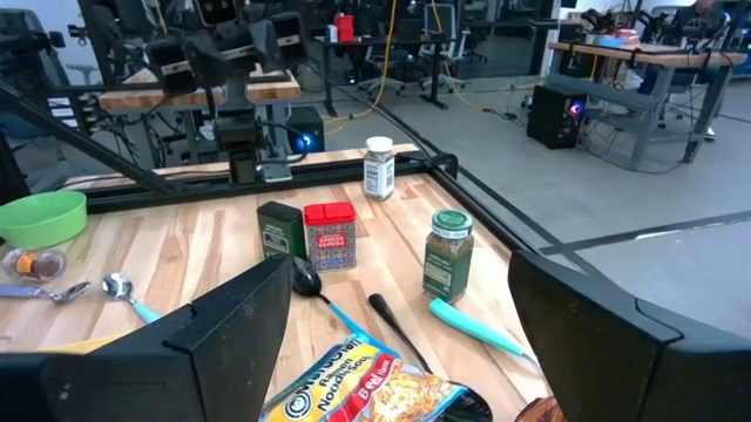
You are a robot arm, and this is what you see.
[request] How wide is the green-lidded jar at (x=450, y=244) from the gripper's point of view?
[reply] That'd be about 5.0 centimeters.
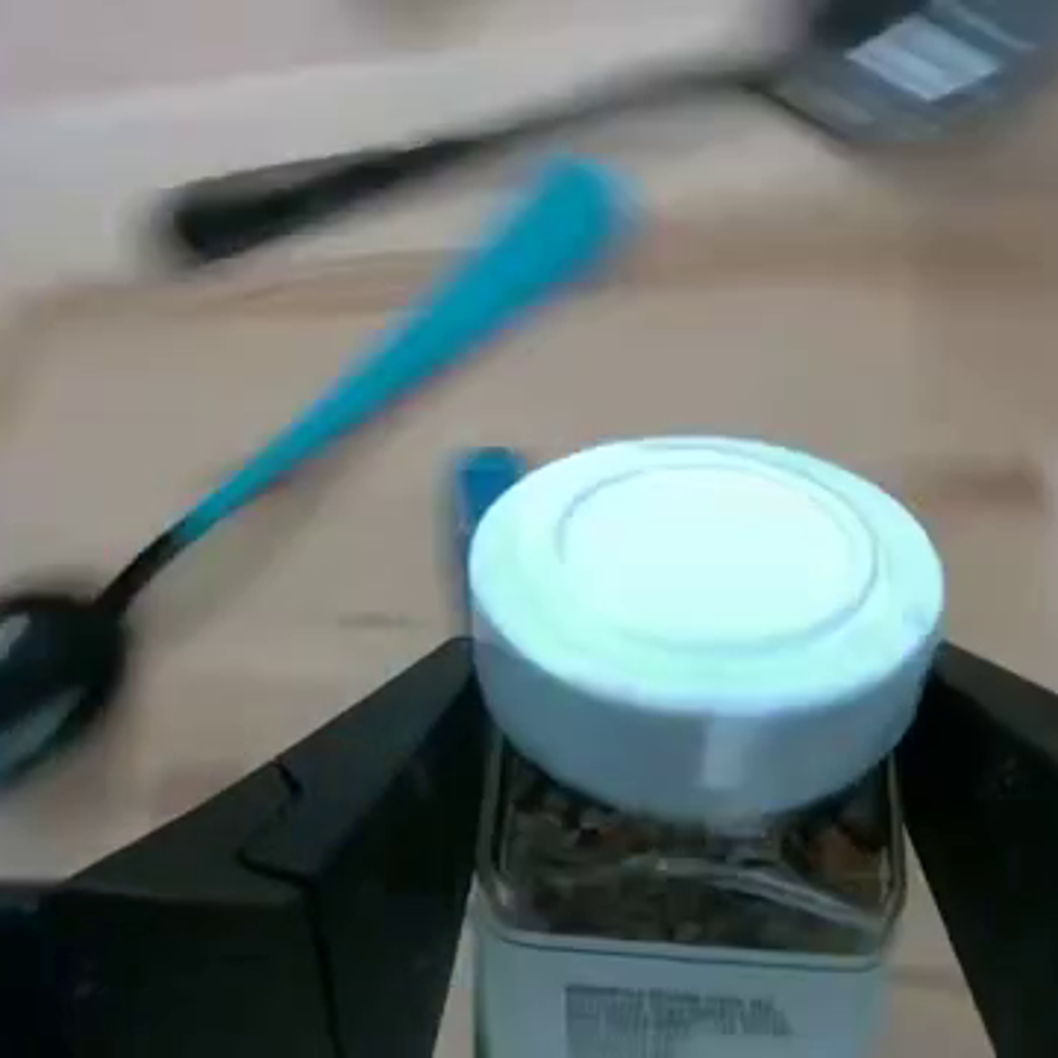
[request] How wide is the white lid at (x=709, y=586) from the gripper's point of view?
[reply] That'd be about 4.2 centimeters.
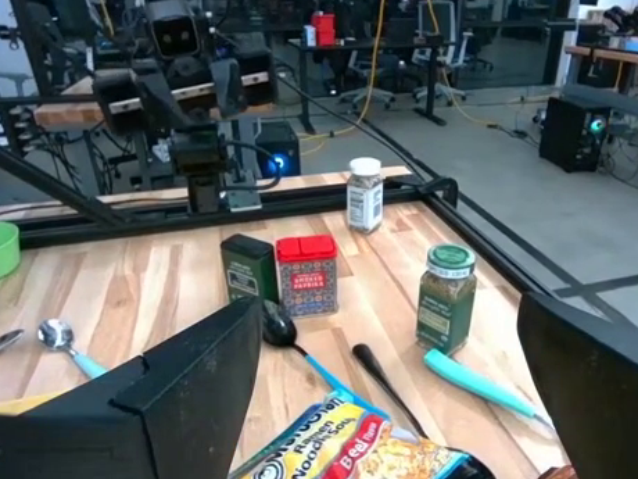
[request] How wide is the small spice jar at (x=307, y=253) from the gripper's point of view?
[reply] That'd be about 6.0 centimeters.
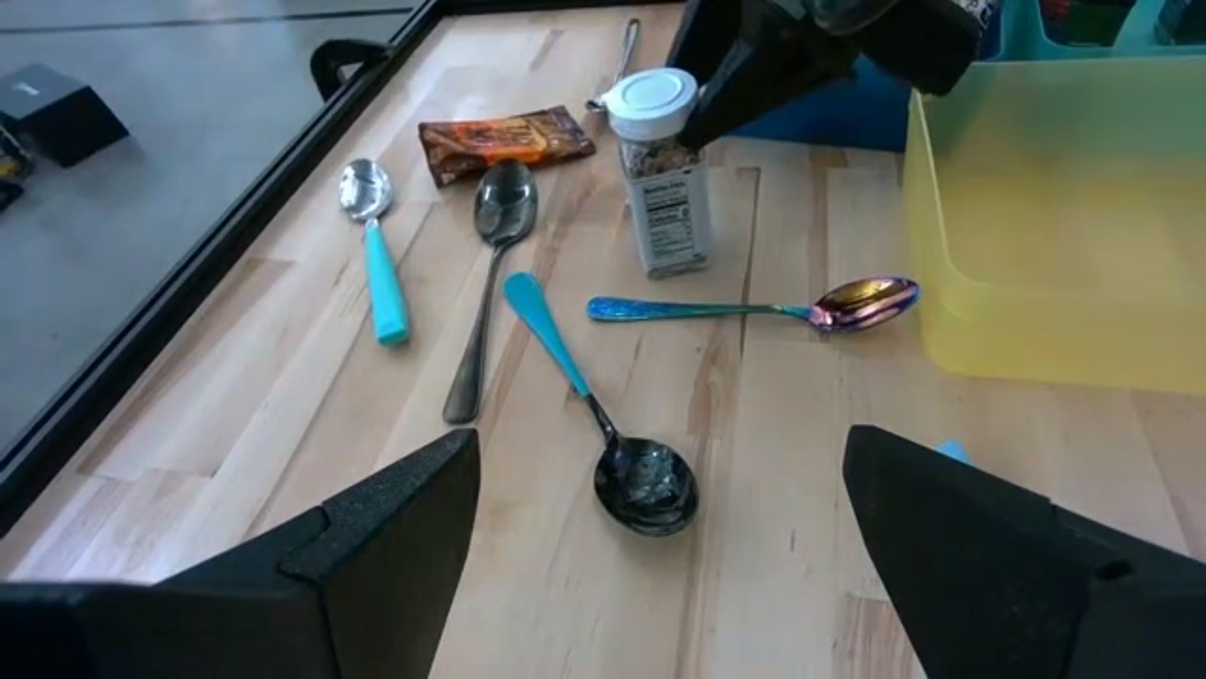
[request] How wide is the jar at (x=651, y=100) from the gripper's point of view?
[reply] That'd be about 4.1 centimeters.
